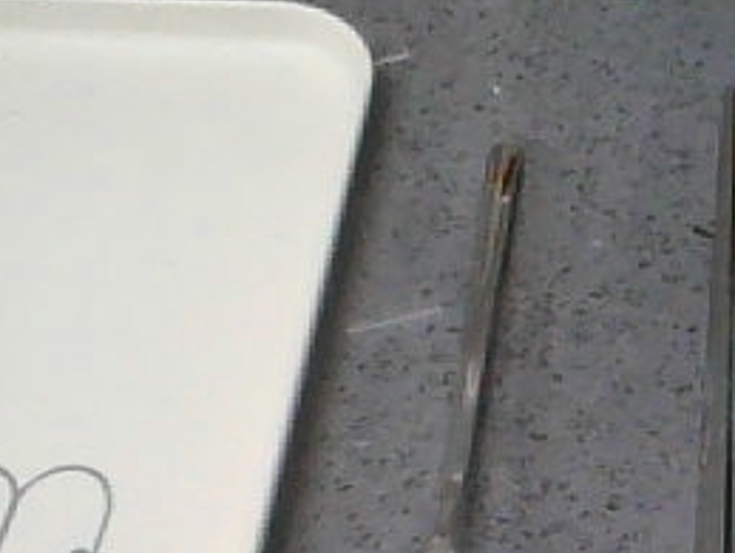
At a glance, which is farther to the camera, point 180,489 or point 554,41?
point 554,41

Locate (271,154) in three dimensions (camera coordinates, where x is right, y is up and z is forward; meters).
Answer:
(-0.027, 0.034, 0.395)

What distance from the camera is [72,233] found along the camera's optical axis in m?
0.384

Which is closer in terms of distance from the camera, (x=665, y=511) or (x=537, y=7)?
(x=665, y=511)

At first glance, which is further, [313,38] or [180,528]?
[313,38]

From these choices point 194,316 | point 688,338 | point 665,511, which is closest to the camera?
point 665,511

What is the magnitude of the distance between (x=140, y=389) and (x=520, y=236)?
10.5cm

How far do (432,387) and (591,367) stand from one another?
0.039m

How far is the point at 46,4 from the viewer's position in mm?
436

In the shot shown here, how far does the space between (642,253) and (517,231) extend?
0.034 meters

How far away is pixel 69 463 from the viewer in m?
0.332

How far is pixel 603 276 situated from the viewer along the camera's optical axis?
0.354 meters

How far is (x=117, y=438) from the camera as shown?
336mm

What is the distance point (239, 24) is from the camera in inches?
16.69

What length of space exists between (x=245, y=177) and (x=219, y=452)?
0.092m

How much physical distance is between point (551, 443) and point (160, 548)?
0.300ft

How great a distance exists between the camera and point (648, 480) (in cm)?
31.1

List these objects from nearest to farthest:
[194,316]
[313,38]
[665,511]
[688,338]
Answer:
[665,511] < [688,338] < [194,316] < [313,38]

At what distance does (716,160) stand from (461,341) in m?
0.093

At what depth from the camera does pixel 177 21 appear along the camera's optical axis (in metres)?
0.428

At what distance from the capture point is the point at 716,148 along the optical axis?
1.244 ft

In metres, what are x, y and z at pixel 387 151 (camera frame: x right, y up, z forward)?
(0.006, 0.035, 0.393)

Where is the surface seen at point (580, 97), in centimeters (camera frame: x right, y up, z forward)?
(6.1, 5.1, 40.0)
